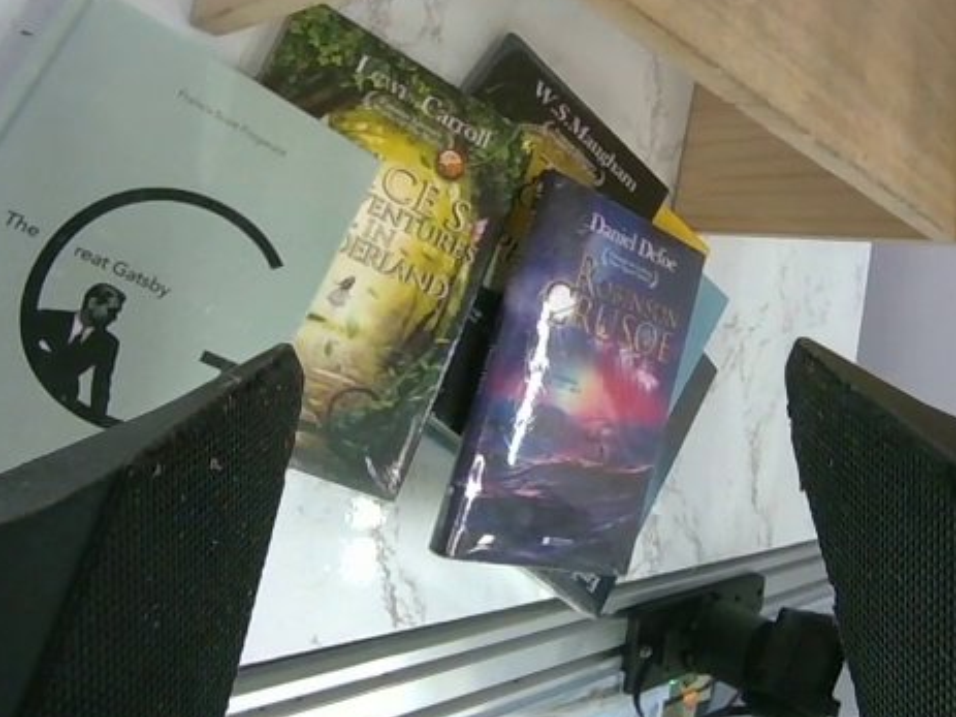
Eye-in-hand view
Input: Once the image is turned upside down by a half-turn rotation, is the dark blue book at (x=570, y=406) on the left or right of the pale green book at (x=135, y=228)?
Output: left
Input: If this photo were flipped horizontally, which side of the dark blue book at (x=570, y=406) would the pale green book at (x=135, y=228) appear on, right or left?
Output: right
